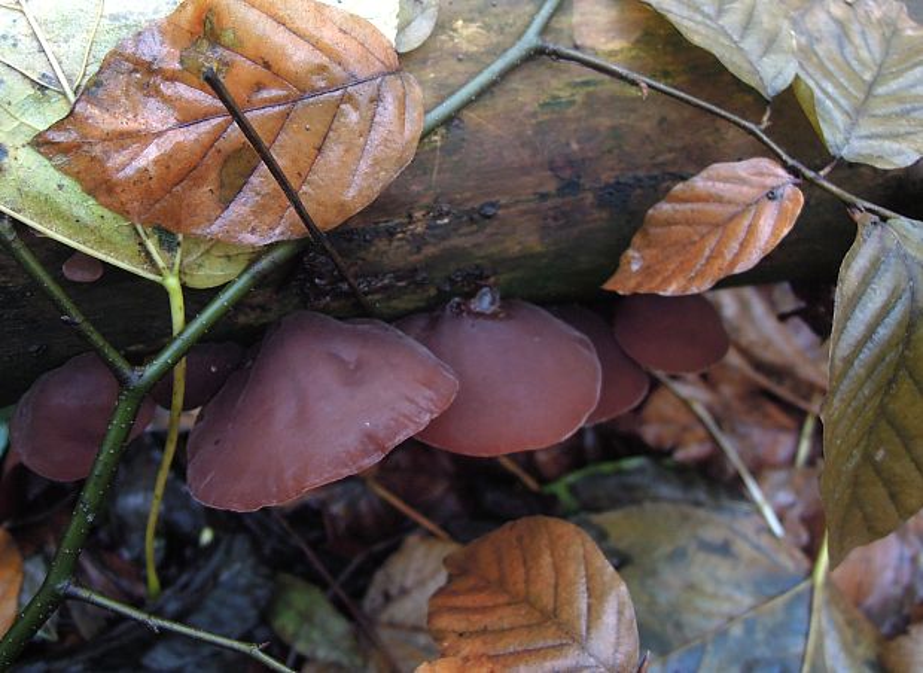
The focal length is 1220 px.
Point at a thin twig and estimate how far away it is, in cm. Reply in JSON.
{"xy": [716, 112], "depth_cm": 24.4}
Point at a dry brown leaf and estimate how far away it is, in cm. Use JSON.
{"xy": [536, 602], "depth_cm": 25.0}
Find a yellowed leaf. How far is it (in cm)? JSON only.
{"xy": [710, 230], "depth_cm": 23.8}
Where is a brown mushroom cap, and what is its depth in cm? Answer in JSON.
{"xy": [313, 410], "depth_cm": 23.1}
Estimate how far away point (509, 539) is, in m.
0.260
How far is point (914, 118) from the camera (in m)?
0.240
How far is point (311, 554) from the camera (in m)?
0.312
